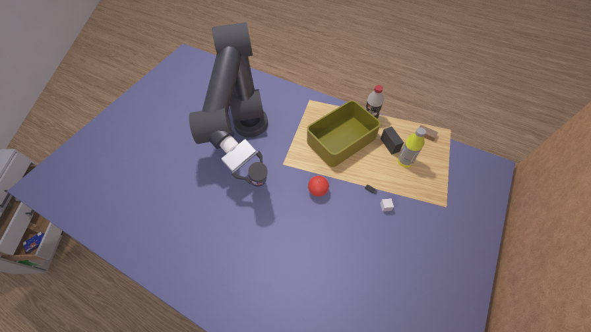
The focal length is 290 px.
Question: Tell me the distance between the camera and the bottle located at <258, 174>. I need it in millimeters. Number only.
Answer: 874

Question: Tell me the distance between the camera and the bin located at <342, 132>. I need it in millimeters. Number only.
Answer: 1169

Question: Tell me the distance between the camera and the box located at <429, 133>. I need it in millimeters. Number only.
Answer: 1128

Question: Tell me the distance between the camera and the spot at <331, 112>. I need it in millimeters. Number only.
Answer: 1122

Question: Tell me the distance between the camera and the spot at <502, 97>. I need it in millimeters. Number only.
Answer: 2368

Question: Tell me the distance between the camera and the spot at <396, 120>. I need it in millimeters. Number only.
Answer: 1200

